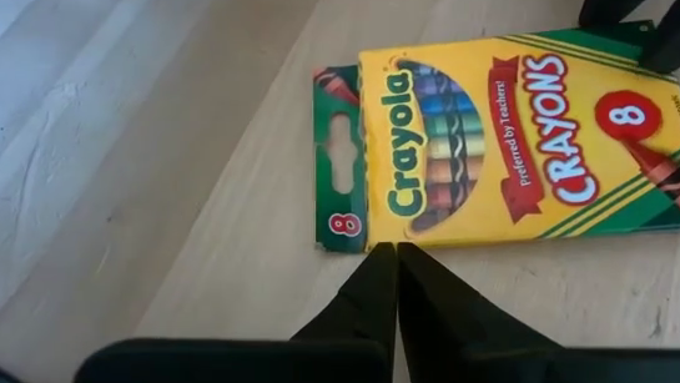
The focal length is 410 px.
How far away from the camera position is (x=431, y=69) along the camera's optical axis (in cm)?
14.2

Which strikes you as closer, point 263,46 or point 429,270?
point 429,270

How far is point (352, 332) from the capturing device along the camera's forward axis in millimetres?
61

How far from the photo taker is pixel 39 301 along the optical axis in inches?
5.78

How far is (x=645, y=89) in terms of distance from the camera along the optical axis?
126 mm

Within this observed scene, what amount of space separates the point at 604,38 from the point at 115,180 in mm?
188

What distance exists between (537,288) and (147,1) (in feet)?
0.69

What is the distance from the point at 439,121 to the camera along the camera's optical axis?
134 millimetres

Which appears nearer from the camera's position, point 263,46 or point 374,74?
point 374,74

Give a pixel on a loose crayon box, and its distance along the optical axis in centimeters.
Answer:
(512, 136), 12.7 centimeters

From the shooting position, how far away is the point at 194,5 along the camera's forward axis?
0.19 meters

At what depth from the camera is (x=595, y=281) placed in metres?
0.12

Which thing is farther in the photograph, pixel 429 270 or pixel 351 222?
pixel 351 222

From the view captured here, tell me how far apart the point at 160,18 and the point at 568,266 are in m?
0.20

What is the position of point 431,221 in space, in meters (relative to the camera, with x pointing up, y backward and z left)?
(-0.009, -0.122, -0.028)

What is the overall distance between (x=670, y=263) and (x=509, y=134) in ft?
0.20

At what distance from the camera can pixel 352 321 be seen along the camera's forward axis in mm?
64

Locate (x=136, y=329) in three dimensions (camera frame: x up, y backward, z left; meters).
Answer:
(-0.046, -0.137, 0.068)
